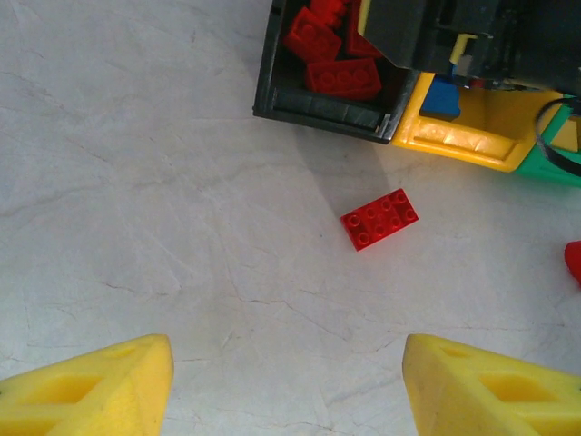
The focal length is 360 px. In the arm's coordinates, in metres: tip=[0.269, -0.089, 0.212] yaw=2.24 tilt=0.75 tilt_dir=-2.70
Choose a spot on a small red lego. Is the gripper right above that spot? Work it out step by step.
Small red lego: pixel (354, 79)
Where the gripper would land: (234, 331)
Error right in the picture: about 0.097 m
Error up in the picture: about 0.215 m
Picture right, in the arm's axes = (cos(yaw), sin(yaw)) = (cos(2.24), sin(2.24)) = (-0.620, 0.784)
Picture up, in the arm's axes = (-sin(yaw), cos(yaw)) = (-0.784, -0.620)
Move = error right * picture right + error up * picture up = 0.097 * (-0.620, 0.784) + 0.215 * (-0.784, -0.620) = (-0.229, -0.057) m
New position = tip + move = (0.269, -0.089) + (-0.229, -0.057) = (0.040, -0.146) m
Distance to move = sqrt((-0.229)^2 + (-0.057)^2) = 0.236 m
Lined up (within 0.02 m)? 0.236 >= 0.02, so no
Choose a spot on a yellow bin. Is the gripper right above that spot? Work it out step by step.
Yellow bin: pixel (491, 135)
Where the gripper would land: (234, 331)
Error right in the picture: about 0.210 m
Error up in the picture: about 0.159 m
Picture right, in the arm's axes = (cos(yaw), sin(yaw)) = (cos(2.24), sin(2.24)) = (-0.620, 0.784)
Picture up, in the arm's axes = (-sin(yaw), cos(yaw)) = (-0.784, -0.620)
Move = error right * picture right + error up * picture up = 0.210 * (-0.620, 0.784) + 0.159 * (-0.784, -0.620) = (-0.255, 0.066) m
New position = tip + move = (0.269, -0.089) + (-0.255, 0.066) = (0.014, -0.023) m
Distance to move = sqrt((-0.255)^2 + 0.066^2) = 0.263 m
Lined up (within 0.02 m)? 0.263 >= 0.02, so no
